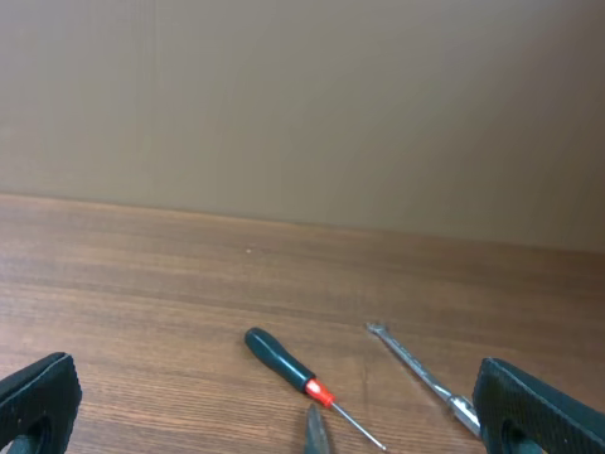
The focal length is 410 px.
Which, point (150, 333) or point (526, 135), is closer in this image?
point (150, 333)

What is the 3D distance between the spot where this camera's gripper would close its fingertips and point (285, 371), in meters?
0.261

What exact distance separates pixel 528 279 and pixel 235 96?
1.528 ft

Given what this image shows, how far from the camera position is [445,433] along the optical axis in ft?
1.046

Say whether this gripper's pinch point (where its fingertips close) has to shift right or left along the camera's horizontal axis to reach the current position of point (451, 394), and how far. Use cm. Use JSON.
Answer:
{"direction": "right", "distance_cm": 13.0}

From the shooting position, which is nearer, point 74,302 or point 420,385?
point 420,385

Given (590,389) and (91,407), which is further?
(590,389)

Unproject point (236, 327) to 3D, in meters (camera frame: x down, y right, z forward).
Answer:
(0.099, -0.066, 0.399)

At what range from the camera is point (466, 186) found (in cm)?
61.7

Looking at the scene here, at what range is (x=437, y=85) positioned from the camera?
21.90 inches

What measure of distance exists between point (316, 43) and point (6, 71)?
1.427ft

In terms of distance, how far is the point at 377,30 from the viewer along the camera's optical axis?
1.729ft

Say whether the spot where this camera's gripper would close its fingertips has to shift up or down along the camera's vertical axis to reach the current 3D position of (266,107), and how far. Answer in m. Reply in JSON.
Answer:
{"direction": "up", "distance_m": 0.201}

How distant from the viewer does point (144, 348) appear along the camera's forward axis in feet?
1.171

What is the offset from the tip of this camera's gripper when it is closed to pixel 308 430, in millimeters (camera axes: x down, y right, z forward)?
(110, 10, 196)

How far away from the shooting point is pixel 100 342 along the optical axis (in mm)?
356

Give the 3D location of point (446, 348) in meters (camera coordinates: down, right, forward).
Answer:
(0.119, 0.141, 0.409)

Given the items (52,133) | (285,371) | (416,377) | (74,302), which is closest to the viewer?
(285,371)

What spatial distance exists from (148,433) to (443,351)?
0.275 meters

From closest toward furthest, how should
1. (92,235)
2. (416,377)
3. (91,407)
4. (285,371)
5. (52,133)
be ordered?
(91,407) → (285,371) → (416,377) → (92,235) → (52,133)

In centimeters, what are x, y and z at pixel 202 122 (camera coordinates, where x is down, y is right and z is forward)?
(-14.9, -14.4, 57.6)

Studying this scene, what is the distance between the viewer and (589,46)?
0.537 m

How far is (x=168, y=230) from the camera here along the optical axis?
1.861 feet

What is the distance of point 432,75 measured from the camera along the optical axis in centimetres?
55.1

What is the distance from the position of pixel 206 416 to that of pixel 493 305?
13.83 inches

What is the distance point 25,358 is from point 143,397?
113 millimetres

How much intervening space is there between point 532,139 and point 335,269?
0.335 metres
